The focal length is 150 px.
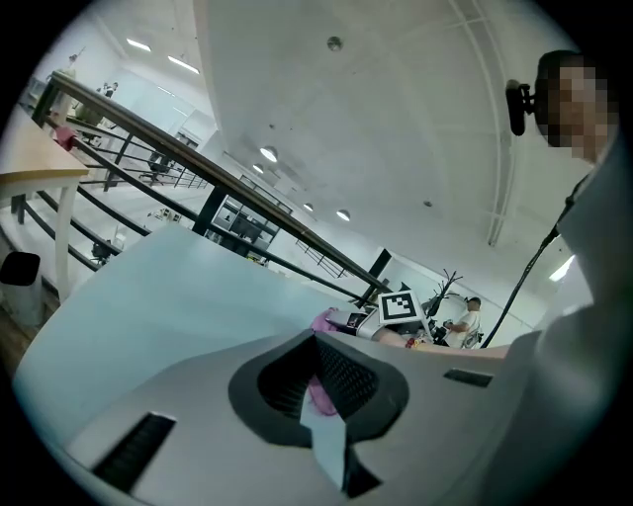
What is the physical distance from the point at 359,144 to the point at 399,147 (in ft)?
2.841

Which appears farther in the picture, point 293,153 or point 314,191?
point 314,191

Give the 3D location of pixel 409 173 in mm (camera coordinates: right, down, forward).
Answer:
(2028, -1694, 2714)

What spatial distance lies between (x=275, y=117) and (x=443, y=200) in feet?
14.383

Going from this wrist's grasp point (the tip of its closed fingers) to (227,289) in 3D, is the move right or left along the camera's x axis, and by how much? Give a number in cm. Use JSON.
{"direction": "left", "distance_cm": 23.9}

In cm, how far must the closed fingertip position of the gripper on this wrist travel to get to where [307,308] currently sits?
48.4

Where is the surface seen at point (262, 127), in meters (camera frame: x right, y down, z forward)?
(-1.454, -3.376, 3.265)

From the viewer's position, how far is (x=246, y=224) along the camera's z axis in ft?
21.345

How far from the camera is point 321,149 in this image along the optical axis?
3.468 m

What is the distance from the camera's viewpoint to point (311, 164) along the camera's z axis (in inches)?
165.04

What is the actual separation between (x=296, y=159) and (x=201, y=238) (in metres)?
4.719

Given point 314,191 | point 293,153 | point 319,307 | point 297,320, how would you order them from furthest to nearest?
point 314,191, point 293,153, point 319,307, point 297,320

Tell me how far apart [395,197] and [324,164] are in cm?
214.3

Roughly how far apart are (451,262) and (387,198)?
7.778 ft

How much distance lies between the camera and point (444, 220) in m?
3.119

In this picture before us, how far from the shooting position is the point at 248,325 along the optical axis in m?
0.290

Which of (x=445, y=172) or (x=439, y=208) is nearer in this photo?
(x=445, y=172)

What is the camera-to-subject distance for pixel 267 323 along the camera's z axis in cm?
33.8

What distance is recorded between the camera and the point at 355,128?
2498mm

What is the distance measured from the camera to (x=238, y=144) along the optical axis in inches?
163.01

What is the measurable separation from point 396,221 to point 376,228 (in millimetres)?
671

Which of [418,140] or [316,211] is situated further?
[316,211]

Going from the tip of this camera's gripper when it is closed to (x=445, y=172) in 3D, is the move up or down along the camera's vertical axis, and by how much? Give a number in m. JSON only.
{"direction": "up", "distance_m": 1.576}

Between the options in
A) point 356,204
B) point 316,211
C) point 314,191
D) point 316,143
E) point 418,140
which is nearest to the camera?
point 418,140

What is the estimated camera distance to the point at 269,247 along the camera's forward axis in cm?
738.8

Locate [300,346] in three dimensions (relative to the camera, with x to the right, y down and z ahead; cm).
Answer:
(-1.0, 6.0, 8.6)

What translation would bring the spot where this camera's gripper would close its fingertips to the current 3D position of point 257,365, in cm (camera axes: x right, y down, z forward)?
(-3.5, 0.0, -5.2)
